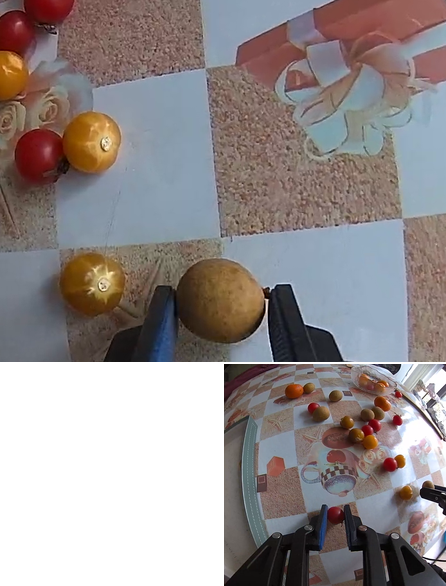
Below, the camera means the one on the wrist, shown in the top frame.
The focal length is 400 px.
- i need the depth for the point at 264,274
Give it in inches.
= 5.3
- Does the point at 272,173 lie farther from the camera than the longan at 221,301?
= Yes
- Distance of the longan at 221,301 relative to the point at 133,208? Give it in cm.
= 5.5
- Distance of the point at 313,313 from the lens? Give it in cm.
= 13.1
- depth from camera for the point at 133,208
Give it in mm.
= 145
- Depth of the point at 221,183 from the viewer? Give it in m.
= 0.141
